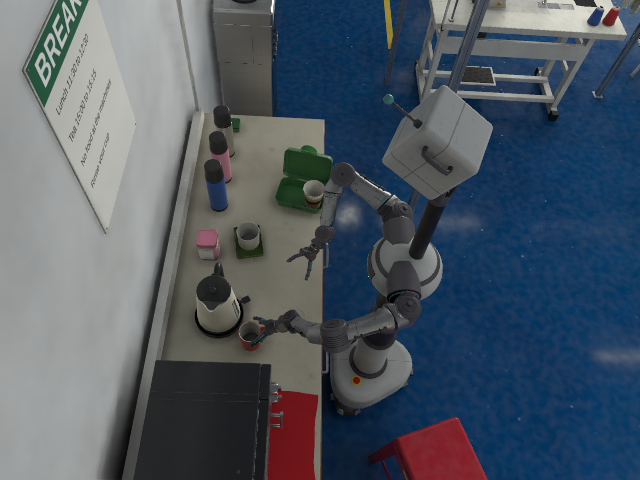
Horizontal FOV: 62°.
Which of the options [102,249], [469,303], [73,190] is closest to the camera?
[73,190]

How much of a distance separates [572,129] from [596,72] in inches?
29.44

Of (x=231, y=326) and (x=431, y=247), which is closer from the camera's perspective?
(x=431, y=247)

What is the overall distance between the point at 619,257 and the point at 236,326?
8.411 ft

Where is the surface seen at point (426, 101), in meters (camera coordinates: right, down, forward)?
(0.264, -0.343, 1.315)

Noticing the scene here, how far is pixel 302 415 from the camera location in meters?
1.828

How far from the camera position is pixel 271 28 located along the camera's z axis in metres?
2.920

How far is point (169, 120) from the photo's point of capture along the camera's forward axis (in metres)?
2.125

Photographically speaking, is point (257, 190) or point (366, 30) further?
point (366, 30)

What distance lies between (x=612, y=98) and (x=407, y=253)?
3.298 meters

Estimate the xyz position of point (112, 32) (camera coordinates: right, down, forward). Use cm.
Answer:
(-56.8, -56.8, 145.4)

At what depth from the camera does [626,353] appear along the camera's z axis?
9.717 ft

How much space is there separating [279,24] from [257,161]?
238.4 cm

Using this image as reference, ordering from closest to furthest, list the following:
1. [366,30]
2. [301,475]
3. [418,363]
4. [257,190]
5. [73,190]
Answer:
[73,190]
[301,475]
[257,190]
[418,363]
[366,30]

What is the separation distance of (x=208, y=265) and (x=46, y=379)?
1006 mm

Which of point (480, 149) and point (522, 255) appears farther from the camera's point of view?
point (522, 255)

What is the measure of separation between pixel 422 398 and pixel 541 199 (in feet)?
5.348

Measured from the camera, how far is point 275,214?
89.64 inches

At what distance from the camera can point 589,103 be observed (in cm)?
406.3

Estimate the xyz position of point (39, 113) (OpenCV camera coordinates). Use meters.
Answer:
(-0.564, -0.254, 1.068)

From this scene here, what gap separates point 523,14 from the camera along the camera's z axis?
3.343m

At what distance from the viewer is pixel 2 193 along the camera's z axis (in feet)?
3.106

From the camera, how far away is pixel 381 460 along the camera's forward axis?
7.873 ft
